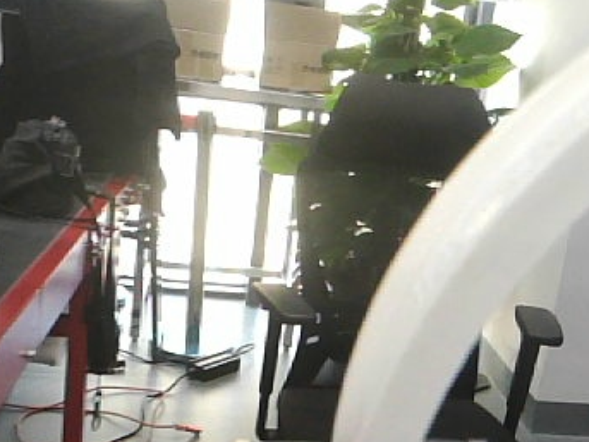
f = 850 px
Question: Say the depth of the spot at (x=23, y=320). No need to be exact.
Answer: 1.2 m

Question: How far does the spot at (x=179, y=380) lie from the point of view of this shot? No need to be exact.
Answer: 2.8 m

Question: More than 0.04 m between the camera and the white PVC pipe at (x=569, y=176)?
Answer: yes

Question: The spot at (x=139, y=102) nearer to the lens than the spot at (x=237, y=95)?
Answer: yes

